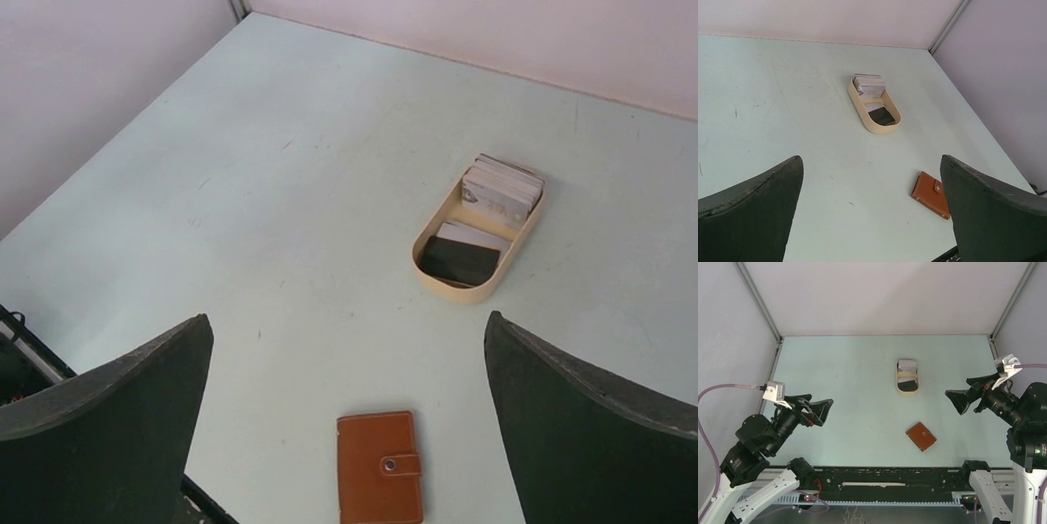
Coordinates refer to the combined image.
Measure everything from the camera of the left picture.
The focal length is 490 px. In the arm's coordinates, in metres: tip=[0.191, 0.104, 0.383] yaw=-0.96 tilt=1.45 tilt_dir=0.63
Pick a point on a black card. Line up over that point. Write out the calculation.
Black card: pixel (459, 262)
Where the gripper would land: (428, 492)
Error right in the picture ≈ 0.057 m
Error up in the picture ≈ 0.244 m
Picture right, in the arm's axes = (cos(yaw), sin(yaw)) = (cos(-0.96), sin(-0.96)) = (0.574, -0.819)
Picture up, in the arm's axes = (-sin(yaw), cos(yaw)) = (0.819, 0.574)
Move = error right * picture right + error up * picture up = 0.057 * (0.574, -0.819) + 0.244 * (0.819, 0.574) = (0.233, 0.093) m
Goal = tip + move = (0.191, 0.104) + (0.233, 0.093) = (0.424, 0.197) m
Distance to move = sqrt(0.233^2 + 0.093^2) = 0.251 m
Lined up before moving (within 0.02 m)? 0.251 >= 0.02, so no
